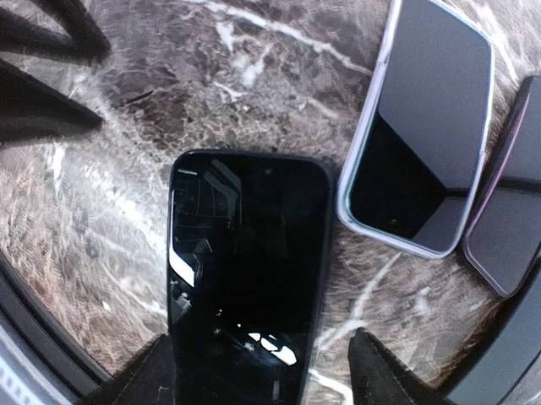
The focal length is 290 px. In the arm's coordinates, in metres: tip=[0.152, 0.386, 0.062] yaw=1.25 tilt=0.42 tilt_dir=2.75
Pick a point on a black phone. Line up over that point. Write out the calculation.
Black phone: pixel (502, 236)
Where the gripper would land: (261, 308)
Gap right in the image ~ 0.144 m
Gap up in the image ~ 0.030 m
Image right, in the arm's axes = (cos(yaw), sin(yaw)) = (cos(1.25), sin(1.25)) = (0.315, 0.949)
Image up, in the arm's axes = (-sin(yaw), cos(yaw)) = (-0.949, 0.315)
Move = gap right * image right + gap up * image up = 0.144 * (0.315, 0.949) + 0.030 * (-0.949, 0.315) = (0.017, 0.146) m
Goal = tip + move = (0.152, 0.386) + (0.017, 0.146) = (0.169, 0.532) m
Length of the move = sqrt(0.017**2 + 0.146**2) = 0.147 m
Already lined up (within 0.02 m)? 0.147 >= 0.02, so no
